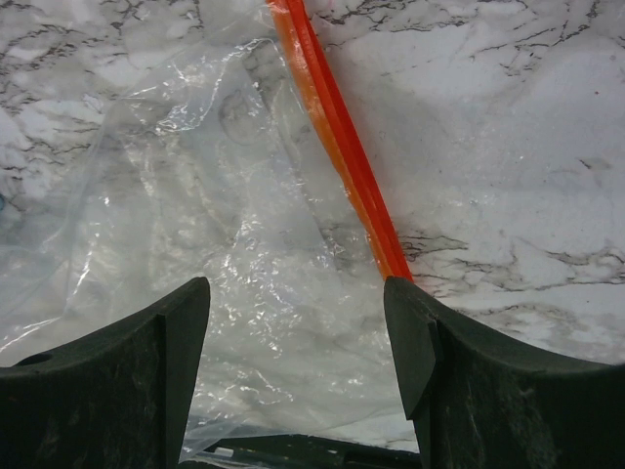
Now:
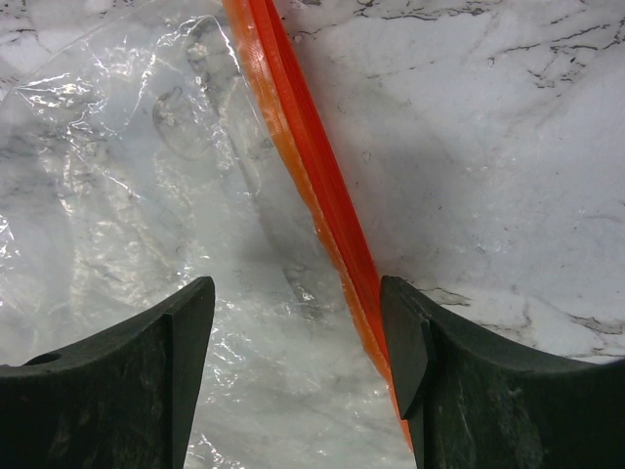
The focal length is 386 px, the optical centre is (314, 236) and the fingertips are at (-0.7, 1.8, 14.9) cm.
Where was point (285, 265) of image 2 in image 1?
[320, 225]
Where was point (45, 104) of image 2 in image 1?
[142, 108]
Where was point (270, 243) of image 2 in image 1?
[308, 207]
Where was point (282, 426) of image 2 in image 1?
[320, 362]
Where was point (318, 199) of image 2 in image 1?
[348, 169]
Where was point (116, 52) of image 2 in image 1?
[194, 67]
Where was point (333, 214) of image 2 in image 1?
[360, 180]
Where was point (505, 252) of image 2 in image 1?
[492, 203]
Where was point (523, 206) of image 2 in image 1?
[504, 166]
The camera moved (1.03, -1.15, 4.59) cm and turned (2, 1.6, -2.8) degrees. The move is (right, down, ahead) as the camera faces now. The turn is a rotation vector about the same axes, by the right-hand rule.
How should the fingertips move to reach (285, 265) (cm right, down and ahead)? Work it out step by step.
Same point in image 1: (320, 225)
Lens distortion: small
With the camera's turn undone = (320, 225) rotated by (-2, -1.6, 2.8) degrees = (309, 239)
Disparity in y = 239 - 265 = -26 px
Pixels from centre = 239 - 236 = 3 px
Depth = (focal length * move down - pixels from centre * move ahead) / disparity = (386 * (-1.15) - 3 * 4.59) / (-26) = (-443.9 - 13.77) / (-26) = -457.67 / (-26) = 17.6 cm
Right of the camera = (x - centre x) * depth / focal length = (285 - 314) * 17.6 / 386 = -1.3 cm
Down from the camera = (y - centre y) * depth / focal length = (265 - 236) * 17.6 / 386 = 1.3 cm
Offset = (right, down, depth) - fingertips = (-1.3, 1.3, 17.6) - (-0.7, 1.8, 14.9) = (-0.6, -0.5, 2.7) cm
Between the fingers? no
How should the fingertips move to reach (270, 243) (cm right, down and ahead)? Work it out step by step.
Same point in image 1: (308, 207)
Lens distortion: small
With the camera's turn undone = (308, 207) rotated by (-2, -1.6, 2.8) degrees = (298, 220)
Disparity in x = 298 - 270 = 28 px
Pixels from centre = 298 - 314 = -16 px
Depth = (focal length * move right - pixels from centre * move ahead) / disparity = (386 * 1.03 - (-16) * 4.59) / 28 = (397.58 - (-73.44)) / 28 = 471.02 / 28 = 16.8 cm
Right of the camera = (x - centre x) * depth / focal length = (270 - 314) * 16.8 / 386 = -1.9 cm
Down from the camera = (y - centre y) * depth / focal length = (243 - 236) * 16.8 / 386 = 0.3 cm
Offset = (right, down, depth) - fingertips = (-1.9, 0.3, 16.8) - (-0.7, 1.8, 14.9) = (-1.2, -1.5, 1.9) cm
Between the fingers? no
